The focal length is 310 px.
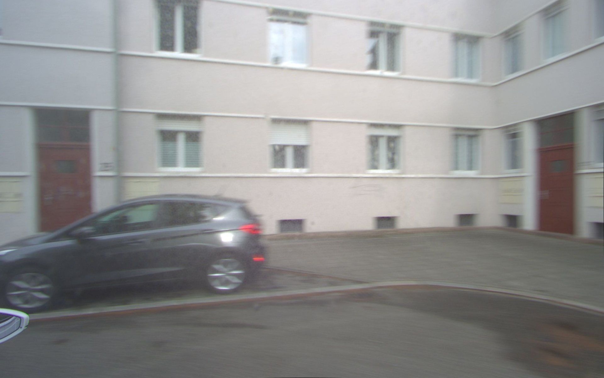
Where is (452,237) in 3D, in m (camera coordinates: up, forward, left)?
(-1.22, 9.09, -4.41)

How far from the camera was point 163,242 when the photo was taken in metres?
4.40

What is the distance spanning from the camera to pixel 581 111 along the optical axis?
7980mm

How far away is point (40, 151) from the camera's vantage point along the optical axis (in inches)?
292

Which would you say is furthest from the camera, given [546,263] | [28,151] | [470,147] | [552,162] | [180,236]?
[470,147]

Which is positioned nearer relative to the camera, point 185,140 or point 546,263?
point 546,263

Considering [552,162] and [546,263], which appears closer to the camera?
[546,263]

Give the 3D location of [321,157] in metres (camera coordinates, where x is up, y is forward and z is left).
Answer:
(1.07, 9.20, -0.59)

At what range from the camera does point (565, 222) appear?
28.1 ft

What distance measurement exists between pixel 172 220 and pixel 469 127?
32.2 feet

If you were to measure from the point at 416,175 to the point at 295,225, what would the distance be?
4.18 m

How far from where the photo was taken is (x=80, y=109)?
305 inches

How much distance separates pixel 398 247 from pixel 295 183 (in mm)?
3281

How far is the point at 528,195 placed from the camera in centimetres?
943

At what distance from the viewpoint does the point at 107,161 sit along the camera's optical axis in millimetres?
7806

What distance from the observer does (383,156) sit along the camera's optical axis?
9862 millimetres

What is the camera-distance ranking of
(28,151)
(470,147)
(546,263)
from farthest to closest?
(470,147) > (28,151) > (546,263)

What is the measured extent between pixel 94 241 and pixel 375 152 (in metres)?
8.27

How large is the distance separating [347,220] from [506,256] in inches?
161

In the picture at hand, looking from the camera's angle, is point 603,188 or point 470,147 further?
point 470,147

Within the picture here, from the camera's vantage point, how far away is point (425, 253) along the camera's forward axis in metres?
7.13

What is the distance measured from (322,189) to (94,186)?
6010 mm

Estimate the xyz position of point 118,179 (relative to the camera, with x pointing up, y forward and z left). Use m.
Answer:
(0.32, 6.62, 3.93)
